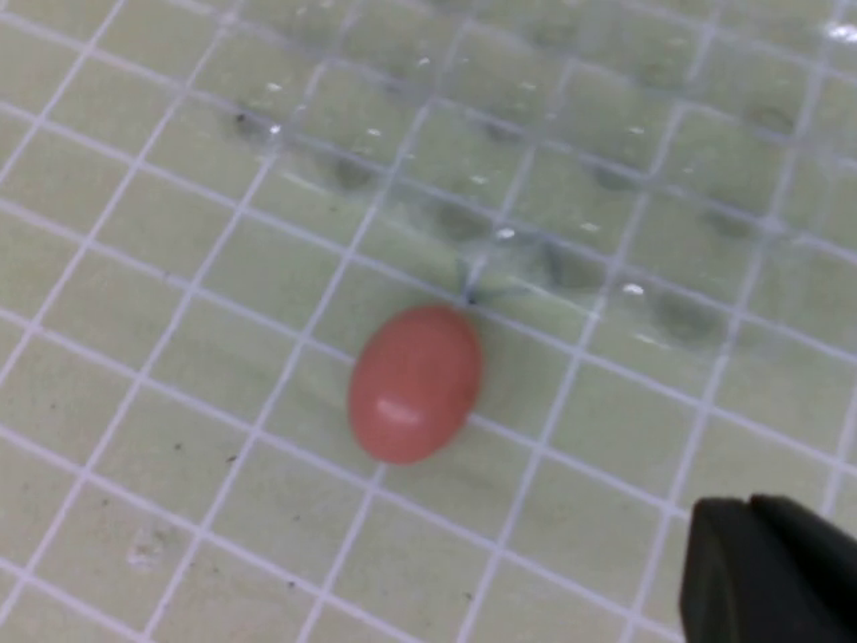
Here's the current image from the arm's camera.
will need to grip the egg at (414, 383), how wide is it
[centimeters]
4.2 cm.
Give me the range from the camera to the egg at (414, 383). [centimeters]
26.1 cm.
